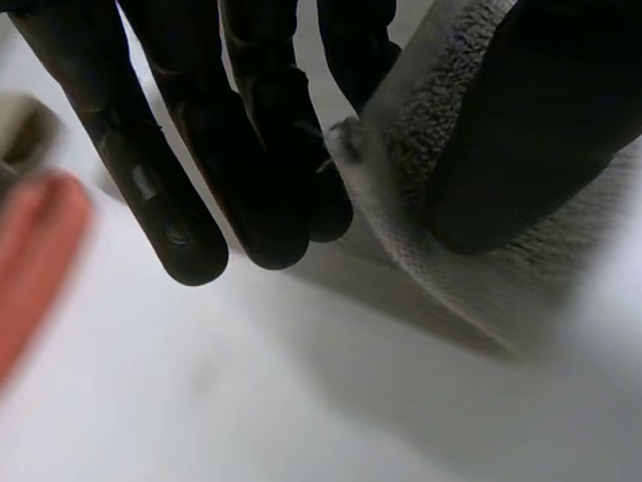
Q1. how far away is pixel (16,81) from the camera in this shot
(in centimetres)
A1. Approximately 54.5 cm.

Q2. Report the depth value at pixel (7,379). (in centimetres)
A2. Approximately 34.2 cm.

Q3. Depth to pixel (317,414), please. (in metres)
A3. Approximately 0.261 m.

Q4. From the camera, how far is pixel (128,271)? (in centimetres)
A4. Approximately 33.8 cm.

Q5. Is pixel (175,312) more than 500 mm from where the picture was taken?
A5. No.

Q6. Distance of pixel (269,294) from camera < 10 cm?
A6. No.

